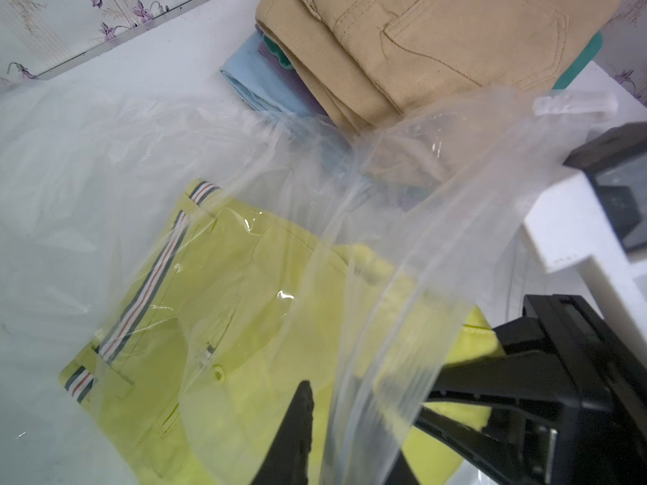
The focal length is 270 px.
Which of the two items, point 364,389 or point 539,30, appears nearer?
point 364,389

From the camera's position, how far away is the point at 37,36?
1.188 ft

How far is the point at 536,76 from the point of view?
21.8 cm

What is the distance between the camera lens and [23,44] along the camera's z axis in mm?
359

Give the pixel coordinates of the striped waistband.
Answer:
(149, 294)

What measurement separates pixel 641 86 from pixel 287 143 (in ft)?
1.854

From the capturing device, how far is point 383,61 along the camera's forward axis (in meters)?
0.220

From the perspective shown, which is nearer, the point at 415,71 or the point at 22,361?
the point at 415,71

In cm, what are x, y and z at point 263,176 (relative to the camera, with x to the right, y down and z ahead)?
(-7.3, -7.6, 33.6)

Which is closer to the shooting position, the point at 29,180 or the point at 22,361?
the point at 22,361

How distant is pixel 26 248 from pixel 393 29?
43.4cm

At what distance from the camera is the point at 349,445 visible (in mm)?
74

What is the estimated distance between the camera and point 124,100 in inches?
14.31

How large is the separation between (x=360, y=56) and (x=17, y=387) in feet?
1.431

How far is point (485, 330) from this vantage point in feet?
0.412

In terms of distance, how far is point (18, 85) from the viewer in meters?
0.369

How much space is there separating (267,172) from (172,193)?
11.4 cm

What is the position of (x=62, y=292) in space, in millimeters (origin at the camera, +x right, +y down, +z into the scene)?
(-279, 49, 304)
